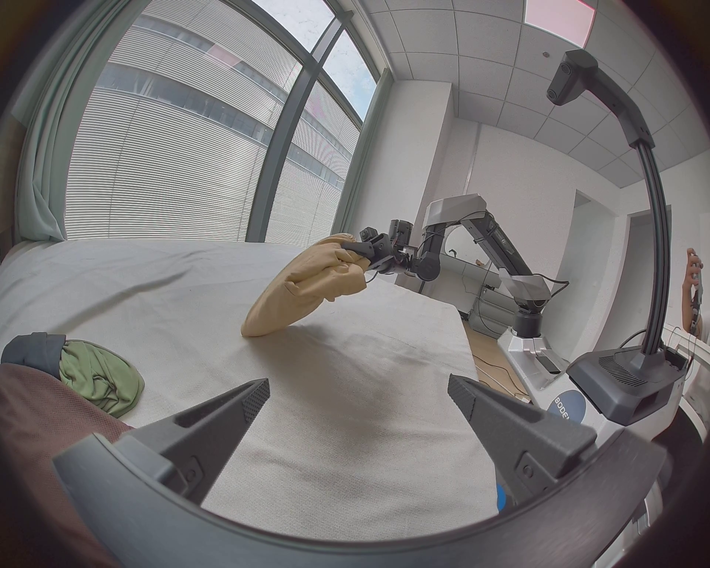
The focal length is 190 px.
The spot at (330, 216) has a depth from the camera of 2.15 m.
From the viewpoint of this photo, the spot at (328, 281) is 0.28 m away.
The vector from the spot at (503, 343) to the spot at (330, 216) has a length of 2.08 m.
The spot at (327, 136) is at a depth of 1.62 m.
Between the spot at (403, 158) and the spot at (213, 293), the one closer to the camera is the spot at (213, 293).
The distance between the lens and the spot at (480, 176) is 2.22 m.
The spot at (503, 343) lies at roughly 0.45 m from the camera.
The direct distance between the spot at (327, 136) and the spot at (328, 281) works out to 2.02 m.
